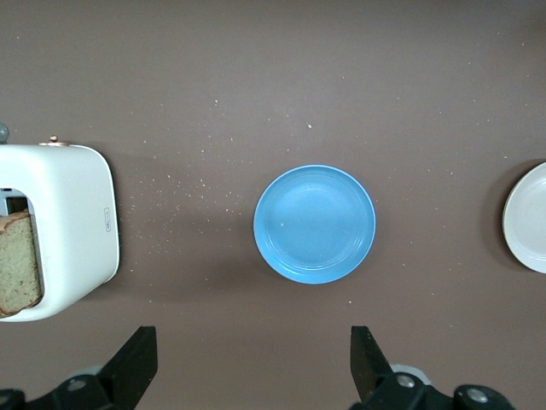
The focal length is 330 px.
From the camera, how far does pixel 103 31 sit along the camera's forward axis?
51.2cm

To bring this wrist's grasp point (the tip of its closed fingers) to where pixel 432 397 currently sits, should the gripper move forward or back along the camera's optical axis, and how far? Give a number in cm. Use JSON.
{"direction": "back", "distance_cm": 6.4}

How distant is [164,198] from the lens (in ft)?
1.82

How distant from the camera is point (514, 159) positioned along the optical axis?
0.55 metres

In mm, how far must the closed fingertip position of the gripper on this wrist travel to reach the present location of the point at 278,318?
446

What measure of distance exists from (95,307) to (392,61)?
2.147 ft

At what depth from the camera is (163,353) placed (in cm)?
59.9

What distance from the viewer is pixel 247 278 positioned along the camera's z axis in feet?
1.89

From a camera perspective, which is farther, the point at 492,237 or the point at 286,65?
the point at 492,237

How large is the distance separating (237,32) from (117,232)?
1.232 feet

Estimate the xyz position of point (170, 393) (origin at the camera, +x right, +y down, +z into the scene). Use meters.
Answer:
(-0.197, 0.344, 0.612)

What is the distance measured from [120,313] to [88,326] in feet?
0.21

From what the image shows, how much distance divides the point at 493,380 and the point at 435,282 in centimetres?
22.9

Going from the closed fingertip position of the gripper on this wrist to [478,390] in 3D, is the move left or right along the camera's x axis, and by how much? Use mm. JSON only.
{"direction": "right", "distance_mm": 70}

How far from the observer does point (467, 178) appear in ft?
1.81

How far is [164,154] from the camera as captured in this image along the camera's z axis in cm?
54.2

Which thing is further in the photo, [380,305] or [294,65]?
[380,305]

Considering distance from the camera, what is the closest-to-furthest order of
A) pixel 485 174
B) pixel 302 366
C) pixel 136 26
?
pixel 136 26, pixel 485 174, pixel 302 366

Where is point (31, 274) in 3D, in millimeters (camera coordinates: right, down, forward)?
(-295, 80, 395)

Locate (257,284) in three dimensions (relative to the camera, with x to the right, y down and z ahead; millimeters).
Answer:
(-33, 132, 579)

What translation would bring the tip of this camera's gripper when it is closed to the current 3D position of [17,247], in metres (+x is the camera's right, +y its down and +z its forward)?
(-0.285, -0.018, 0.210)

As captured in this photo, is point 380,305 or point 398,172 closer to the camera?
point 398,172

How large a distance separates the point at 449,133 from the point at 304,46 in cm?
27.3

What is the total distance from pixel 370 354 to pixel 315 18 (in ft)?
1.72

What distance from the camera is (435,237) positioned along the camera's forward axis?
22.32 inches

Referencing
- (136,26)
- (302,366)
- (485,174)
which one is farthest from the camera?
(302,366)

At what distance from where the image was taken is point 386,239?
1.861 ft
